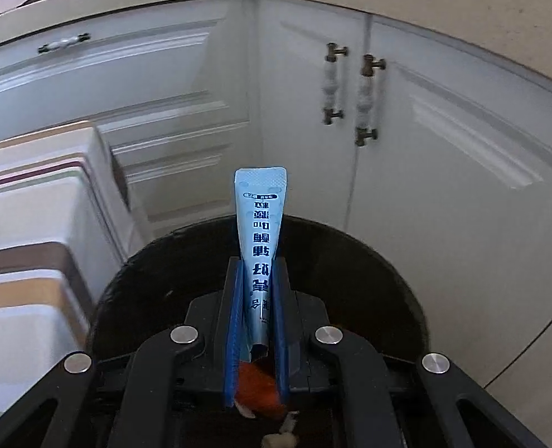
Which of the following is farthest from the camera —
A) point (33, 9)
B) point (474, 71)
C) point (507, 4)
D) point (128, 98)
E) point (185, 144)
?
point (185, 144)

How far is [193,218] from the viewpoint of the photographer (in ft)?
3.12

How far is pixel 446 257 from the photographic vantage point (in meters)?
0.35

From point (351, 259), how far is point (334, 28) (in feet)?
1.04

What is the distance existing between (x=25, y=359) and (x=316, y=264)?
27.5 cm

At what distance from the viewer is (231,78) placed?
0.73 metres

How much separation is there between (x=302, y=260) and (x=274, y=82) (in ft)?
1.52

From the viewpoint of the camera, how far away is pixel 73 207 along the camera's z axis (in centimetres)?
25.8

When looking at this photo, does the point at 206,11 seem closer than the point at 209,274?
No

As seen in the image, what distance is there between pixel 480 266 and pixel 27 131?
863 mm

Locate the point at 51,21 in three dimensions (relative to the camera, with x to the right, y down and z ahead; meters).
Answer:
(-0.441, -0.384, 0.477)

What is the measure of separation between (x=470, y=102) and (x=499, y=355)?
0.26m

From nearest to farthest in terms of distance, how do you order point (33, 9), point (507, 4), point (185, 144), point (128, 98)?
1. point (507, 4)
2. point (33, 9)
3. point (128, 98)
4. point (185, 144)

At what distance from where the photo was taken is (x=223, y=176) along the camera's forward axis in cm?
89.8

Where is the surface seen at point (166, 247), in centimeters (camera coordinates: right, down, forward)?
(-10.5, 2.4, 31.9)

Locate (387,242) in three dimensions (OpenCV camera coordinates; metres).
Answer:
(0.153, 0.027, 0.458)

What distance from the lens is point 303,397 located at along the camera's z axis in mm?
68

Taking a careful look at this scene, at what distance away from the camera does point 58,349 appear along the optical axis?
0.17 meters

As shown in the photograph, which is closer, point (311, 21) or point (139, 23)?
point (311, 21)

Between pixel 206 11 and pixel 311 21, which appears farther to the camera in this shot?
pixel 206 11

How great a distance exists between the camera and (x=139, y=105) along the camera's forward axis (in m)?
0.69

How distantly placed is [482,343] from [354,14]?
415 mm

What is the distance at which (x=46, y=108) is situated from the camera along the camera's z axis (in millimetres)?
598
